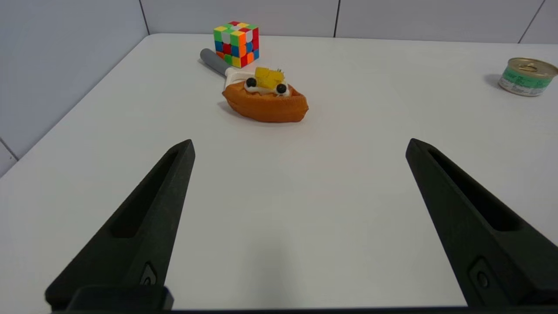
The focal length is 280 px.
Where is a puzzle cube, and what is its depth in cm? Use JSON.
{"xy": [235, 35], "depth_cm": 45.1}
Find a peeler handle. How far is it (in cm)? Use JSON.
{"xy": [214, 61], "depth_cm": 46.9}
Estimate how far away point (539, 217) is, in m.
0.268
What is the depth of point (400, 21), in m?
0.582
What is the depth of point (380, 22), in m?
0.584
